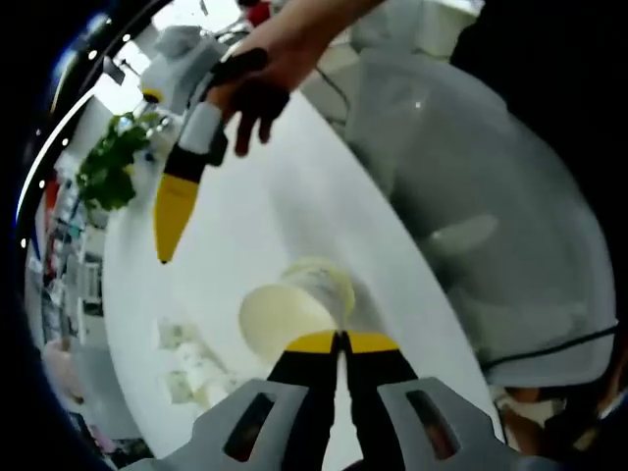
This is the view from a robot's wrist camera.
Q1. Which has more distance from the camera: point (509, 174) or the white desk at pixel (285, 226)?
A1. The white desk at pixel (285, 226).

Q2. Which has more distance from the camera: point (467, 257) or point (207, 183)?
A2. Point (207, 183).

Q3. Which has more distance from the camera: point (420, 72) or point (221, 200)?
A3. Point (221, 200).

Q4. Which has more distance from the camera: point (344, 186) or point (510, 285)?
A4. Point (344, 186).

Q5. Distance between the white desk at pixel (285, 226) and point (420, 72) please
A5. 269 millimetres.

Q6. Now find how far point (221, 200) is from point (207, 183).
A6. 81 millimetres.

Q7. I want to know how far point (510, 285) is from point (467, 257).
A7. 63 millimetres.

